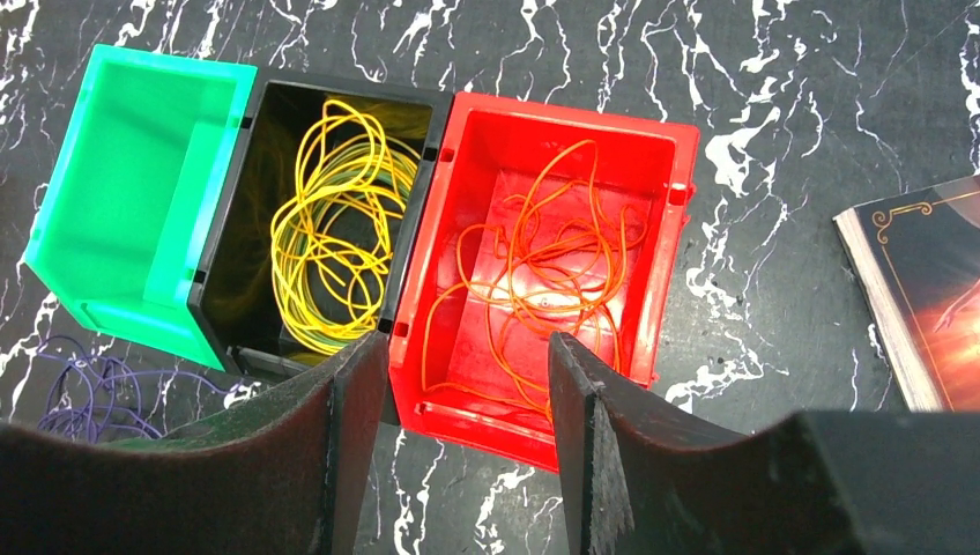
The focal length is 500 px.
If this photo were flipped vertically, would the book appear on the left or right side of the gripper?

right

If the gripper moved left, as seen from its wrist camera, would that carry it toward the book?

no

